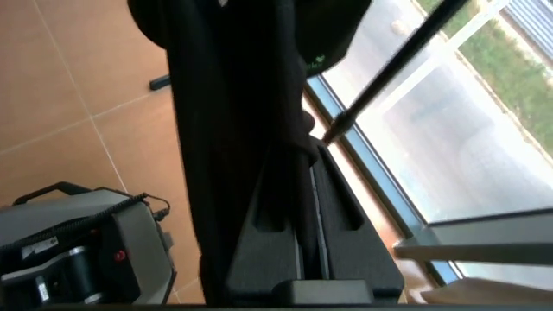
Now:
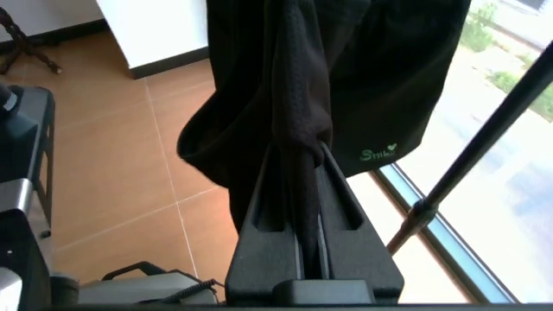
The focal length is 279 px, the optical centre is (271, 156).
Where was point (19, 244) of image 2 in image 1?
out of view
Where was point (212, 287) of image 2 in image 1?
[145, 199]
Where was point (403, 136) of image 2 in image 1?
[331, 48]
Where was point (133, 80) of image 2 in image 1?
out of view
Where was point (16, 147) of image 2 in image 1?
out of view
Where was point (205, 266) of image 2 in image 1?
[134, 181]
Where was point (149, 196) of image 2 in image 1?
[52, 111]
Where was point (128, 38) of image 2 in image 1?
out of view
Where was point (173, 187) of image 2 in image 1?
[82, 99]
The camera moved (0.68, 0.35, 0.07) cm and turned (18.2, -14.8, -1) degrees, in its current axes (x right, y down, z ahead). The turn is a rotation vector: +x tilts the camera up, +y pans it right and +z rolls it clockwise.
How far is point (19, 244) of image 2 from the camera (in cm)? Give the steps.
Same point in image 1: out of view, so can't triangulate
Depth ≈ 36.2 cm
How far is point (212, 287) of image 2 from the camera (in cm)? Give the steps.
Same point in image 1: (145, 199)
Lens distortion: small
Without the rotation = (145, 199) rotated by (-18.2, 14.8, 1) degrees = (215, 289)
Shift in x = 215 - 212 = 3 px, too small to triangulate
Depth ≈ 89.6 cm
